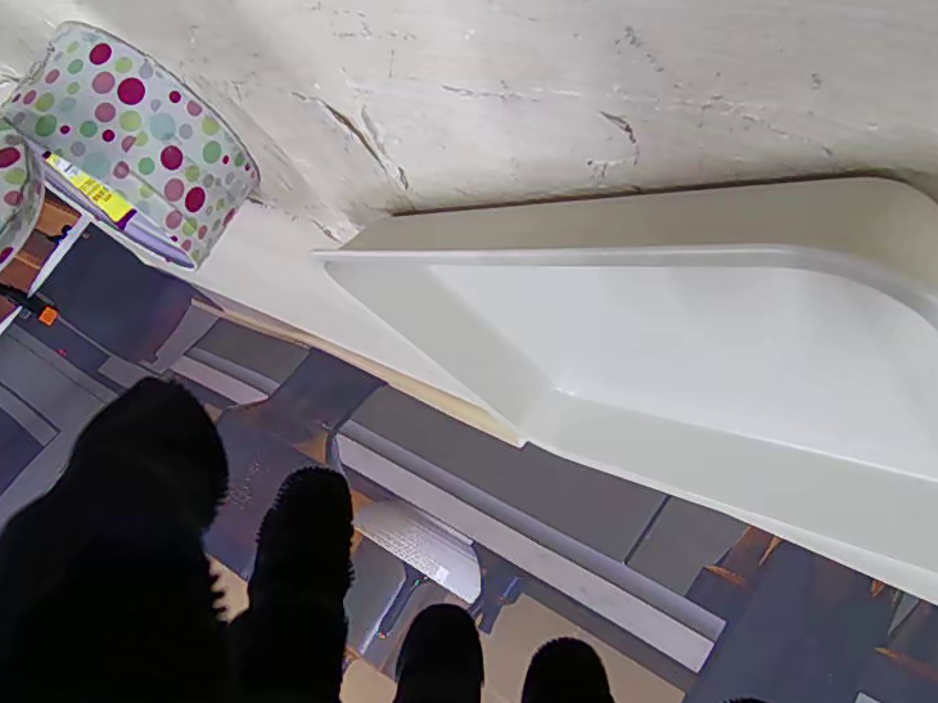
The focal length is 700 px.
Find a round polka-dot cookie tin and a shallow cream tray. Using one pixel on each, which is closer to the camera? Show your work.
Round polka-dot cookie tin: pixel (135, 136), depth ≈ 36.2 cm
Shallow cream tray: pixel (744, 364), depth ≈ 29.9 cm
Comparison: 29.9 < 36.2
Answer: shallow cream tray
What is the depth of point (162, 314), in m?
0.97
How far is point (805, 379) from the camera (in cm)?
28.2
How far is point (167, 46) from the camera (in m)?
0.34
